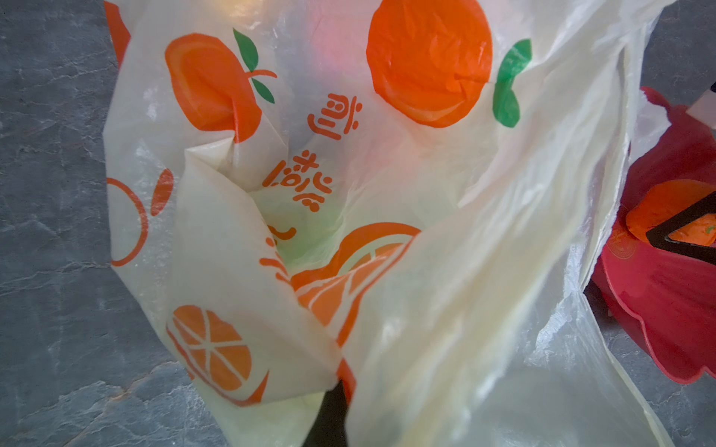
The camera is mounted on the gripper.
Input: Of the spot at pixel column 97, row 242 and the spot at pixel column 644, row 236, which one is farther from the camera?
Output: the spot at pixel column 644, row 236
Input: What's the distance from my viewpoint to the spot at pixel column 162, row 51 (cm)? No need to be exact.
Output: 10 centimeters
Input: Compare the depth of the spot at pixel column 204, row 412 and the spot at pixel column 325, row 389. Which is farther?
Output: the spot at pixel column 204, row 412
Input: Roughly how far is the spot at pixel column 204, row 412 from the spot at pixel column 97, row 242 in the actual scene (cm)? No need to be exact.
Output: 11 centimeters
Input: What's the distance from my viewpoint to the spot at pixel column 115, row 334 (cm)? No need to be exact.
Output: 14 centimeters
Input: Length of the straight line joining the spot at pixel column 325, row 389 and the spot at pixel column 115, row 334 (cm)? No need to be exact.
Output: 14 centimeters
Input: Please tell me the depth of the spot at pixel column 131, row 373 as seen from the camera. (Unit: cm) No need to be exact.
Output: 14 centimeters
